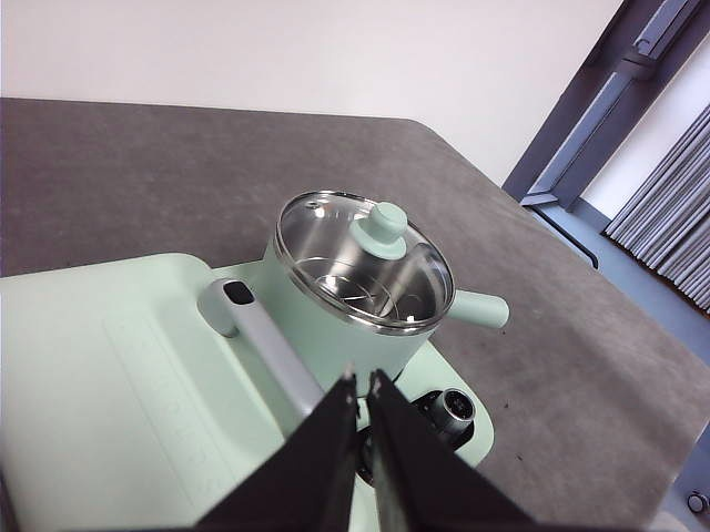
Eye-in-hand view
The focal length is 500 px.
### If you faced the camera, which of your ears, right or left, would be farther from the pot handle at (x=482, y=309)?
right

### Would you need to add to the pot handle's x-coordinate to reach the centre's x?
no

